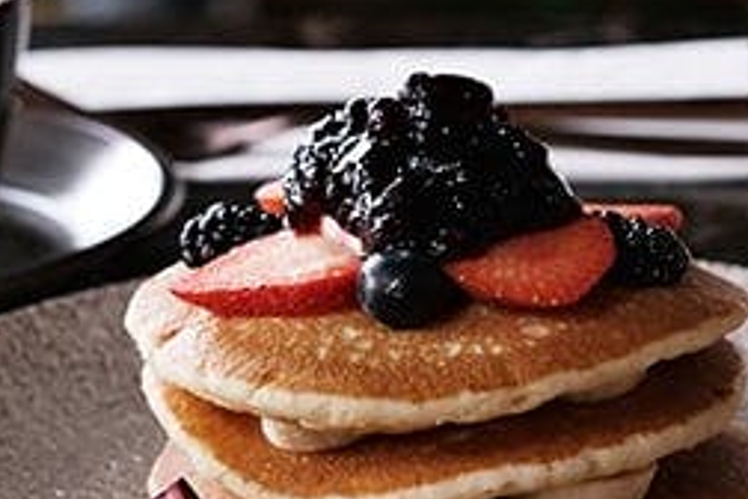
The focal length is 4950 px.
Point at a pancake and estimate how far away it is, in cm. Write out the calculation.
Pixel: (422, 360)
Endpoints: (155, 366), (743, 319)
Size in pixels = √((743 − 155)² + (366 − 319)²) = 590 px
Physical size ≈ 9.8 cm
Distance from the camera = focal length × physical size / size in pixels = 4950 × 9.8 / 590 = 82.2 cm
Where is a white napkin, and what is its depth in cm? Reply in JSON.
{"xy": [390, 72], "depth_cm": 116.0}
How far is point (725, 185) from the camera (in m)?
1.076
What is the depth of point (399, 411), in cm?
81.2
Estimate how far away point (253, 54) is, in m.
1.180
